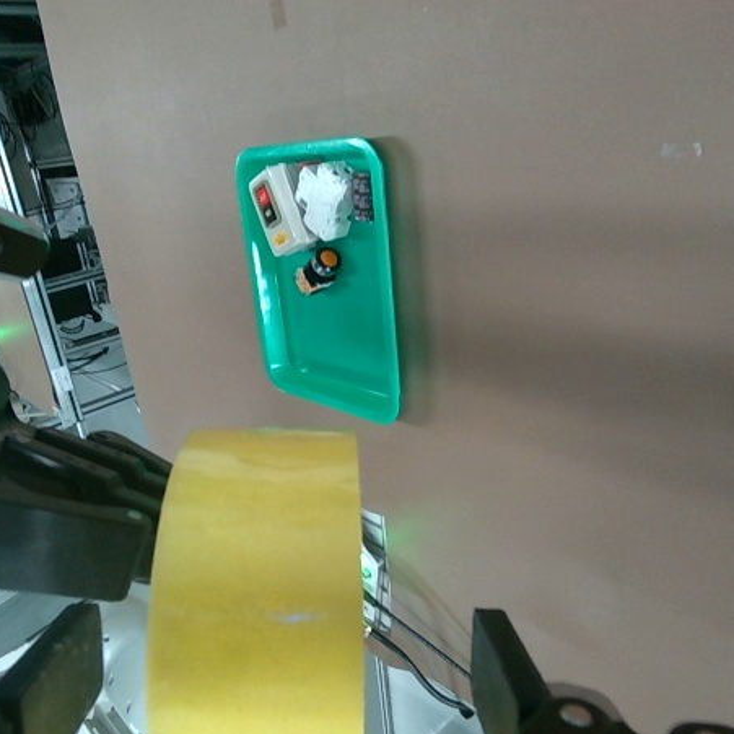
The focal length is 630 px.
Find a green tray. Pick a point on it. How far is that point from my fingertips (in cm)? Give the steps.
Where the fingertips would meet: at (293, 622), depth ~ 16.4 cm
Green tray: at (327, 342), depth ~ 85.8 cm
Forward = object depth - fingertip depth = 85.8 - 16.4 = 69.4 cm
Right of the fingertips ~ 0.2 cm
Down from the fingertips ~ -12.8 cm
Straight-line distance = sqrt(forward**2 + right**2 + down**2) = sqrt(69.4**2 + 0.2**2 + (-12.8)**2) = 70.6 cm
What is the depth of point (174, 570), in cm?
15.7
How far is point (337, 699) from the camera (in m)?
0.15
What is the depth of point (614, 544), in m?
0.63
